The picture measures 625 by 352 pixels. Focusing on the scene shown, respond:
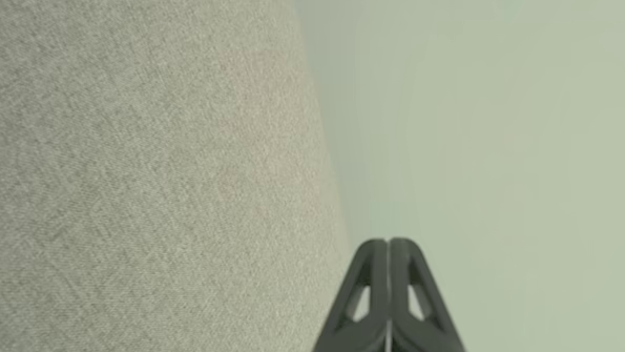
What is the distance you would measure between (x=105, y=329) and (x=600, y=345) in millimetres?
951

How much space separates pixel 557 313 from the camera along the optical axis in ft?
2.803

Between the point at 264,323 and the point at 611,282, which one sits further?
the point at 611,282

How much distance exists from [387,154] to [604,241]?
37.0 centimetres

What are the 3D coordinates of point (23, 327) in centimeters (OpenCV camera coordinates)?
(-8.5, 4.5, 15.6)

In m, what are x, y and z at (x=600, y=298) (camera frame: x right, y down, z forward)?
(0.494, 0.209, 0.817)

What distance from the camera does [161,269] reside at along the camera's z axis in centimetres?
20.9

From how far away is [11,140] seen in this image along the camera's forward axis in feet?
0.512

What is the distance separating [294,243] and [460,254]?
579mm

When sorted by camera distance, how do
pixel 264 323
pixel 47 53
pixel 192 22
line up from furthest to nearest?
pixel 264 323, pixel 192 22, pixel 47 53

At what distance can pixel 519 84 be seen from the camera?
2.233 feet

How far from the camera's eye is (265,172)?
0.300 metres

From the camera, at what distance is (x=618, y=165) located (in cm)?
69.3

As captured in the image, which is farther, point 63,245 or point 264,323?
point 264,323

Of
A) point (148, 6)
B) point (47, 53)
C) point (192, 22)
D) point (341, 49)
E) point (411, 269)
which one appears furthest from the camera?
point (341, 49)

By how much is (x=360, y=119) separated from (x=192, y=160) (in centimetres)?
56.0

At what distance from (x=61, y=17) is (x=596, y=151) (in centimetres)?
70.6

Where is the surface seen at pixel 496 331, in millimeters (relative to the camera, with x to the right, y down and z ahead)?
(346, 292, 913)

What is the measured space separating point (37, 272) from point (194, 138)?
0.094 m

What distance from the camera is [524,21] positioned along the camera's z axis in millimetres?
642

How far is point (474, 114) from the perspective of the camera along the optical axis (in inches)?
28.31

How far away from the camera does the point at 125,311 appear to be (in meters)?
0.191

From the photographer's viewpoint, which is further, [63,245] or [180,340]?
[180,340]
